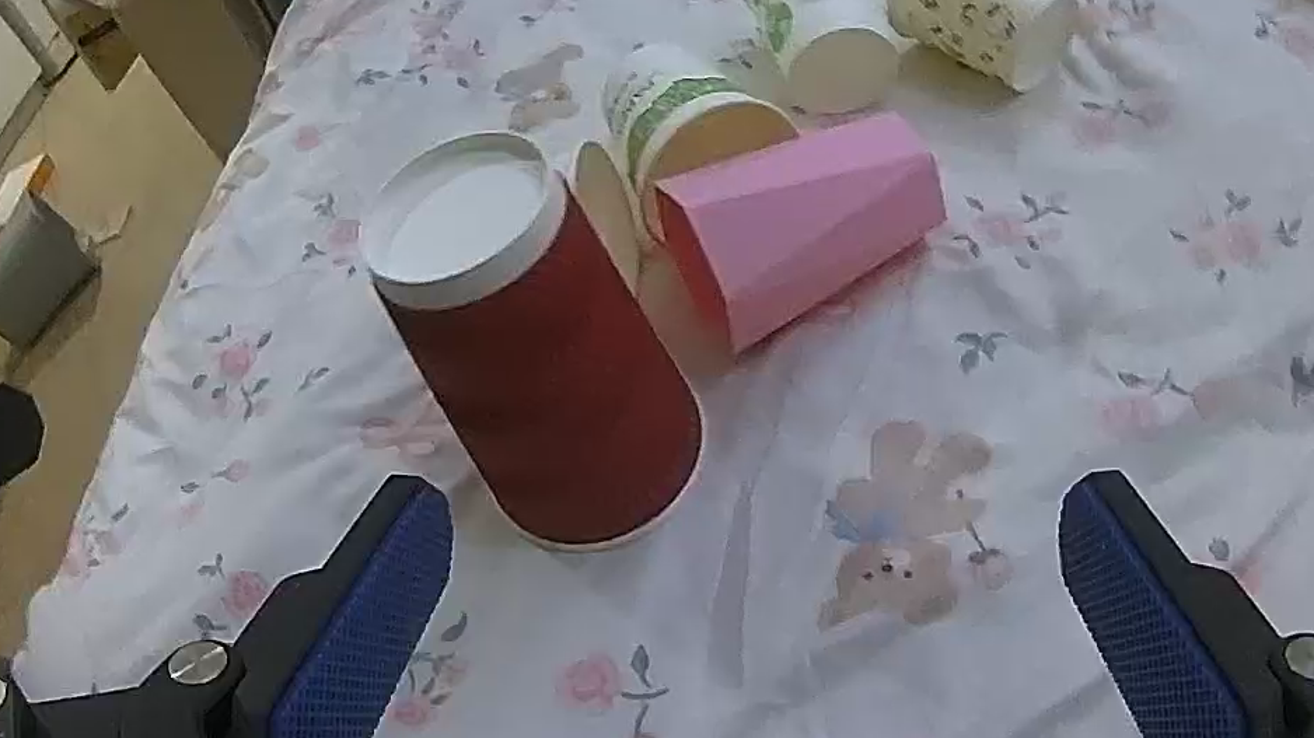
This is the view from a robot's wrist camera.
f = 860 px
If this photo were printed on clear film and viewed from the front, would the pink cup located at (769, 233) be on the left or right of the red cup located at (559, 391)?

right

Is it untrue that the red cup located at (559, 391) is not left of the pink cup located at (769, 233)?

yes

